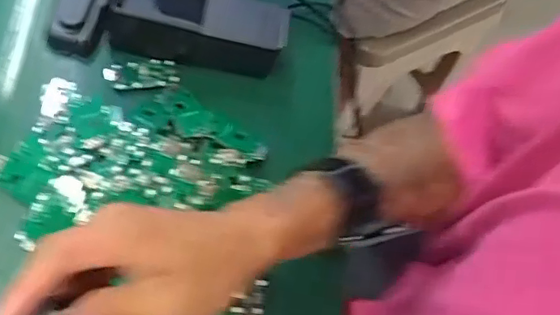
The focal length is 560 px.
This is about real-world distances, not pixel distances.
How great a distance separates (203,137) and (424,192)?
0.585ft

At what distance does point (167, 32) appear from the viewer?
488 millimetres

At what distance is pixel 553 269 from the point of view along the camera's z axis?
0.980 feet

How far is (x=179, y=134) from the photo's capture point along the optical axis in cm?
47.9

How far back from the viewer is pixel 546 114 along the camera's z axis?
359 mm

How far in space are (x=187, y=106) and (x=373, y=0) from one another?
0.421 metres

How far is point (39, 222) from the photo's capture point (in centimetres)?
41.0

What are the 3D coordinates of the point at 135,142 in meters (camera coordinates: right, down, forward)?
(-0.121, -0.013, 0.451)

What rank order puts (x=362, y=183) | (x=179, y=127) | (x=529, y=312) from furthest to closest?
(x=179, y=127) → (x=362, y=183) → (x=529, y=312)

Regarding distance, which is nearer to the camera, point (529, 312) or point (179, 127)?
point (529, 312)

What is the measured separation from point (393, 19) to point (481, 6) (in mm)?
190

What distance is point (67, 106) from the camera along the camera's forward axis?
46.8cm

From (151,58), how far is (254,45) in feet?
0.326

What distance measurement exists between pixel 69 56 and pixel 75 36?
0.020 m

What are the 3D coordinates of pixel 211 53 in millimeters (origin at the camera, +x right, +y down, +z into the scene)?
(-66, -95, 510)

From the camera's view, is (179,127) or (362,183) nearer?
(362,183)

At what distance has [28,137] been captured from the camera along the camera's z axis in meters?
0.444

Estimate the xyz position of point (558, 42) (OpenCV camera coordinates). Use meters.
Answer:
(0.149, -0.065, 0.361)

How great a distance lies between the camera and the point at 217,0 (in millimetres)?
504

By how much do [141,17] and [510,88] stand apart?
28.2 centimetres

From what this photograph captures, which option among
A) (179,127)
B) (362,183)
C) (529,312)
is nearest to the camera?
(529,312)

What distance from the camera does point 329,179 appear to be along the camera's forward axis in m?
0.367
